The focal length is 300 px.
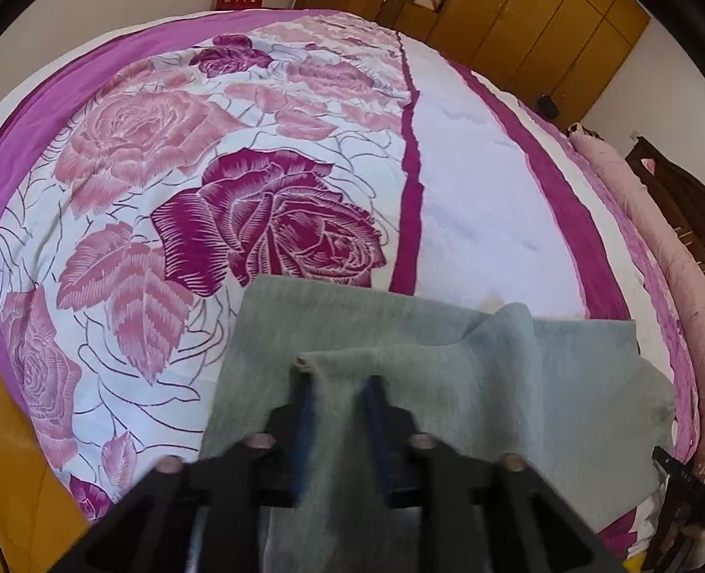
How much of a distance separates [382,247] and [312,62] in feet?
0.866

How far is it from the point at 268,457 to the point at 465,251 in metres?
0.172

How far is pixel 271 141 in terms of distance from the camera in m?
0.180

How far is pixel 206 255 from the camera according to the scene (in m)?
0.136

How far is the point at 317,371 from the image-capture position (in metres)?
0.118

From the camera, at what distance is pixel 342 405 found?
0.373 feet

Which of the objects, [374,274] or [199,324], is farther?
[374,274]

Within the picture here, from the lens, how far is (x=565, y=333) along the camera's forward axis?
0.600 ft

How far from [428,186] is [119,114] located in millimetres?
238

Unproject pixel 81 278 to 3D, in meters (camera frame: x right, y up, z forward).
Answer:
(-0.140, 0.007, 0.109)

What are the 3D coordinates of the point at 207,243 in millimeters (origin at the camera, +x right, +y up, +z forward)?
(-72, 22, 138)

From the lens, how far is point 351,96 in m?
0.258

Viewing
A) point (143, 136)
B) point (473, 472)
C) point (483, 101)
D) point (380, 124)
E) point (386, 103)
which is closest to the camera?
point (473, 472)

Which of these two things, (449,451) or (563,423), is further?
(563,423)

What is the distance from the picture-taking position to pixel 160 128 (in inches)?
5.87

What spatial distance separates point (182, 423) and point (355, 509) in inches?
3.41

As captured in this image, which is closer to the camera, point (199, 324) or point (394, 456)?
point (394, 456)

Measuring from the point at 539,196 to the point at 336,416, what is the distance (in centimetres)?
36.6

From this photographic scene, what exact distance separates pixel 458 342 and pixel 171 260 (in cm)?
15.2

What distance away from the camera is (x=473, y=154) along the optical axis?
0.966ft

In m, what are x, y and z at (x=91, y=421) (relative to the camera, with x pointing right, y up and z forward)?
(-0.136, -0.069, 0.101)

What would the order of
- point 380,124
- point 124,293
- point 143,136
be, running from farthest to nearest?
point 380,124, point 143,136, point 124,293

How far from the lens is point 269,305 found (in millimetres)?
129
